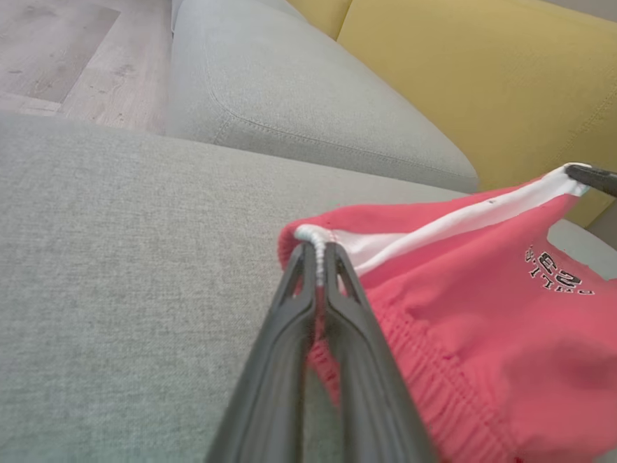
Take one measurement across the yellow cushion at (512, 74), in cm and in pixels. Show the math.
True size ≈ 42.2 cm
Edges: (481, 182), (534, 0)
Size in the image = √((534 - 481)² + (182 - 0)²) = 190 px
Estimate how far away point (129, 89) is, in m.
1.11
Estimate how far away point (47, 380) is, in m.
0.10
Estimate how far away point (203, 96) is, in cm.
49.0
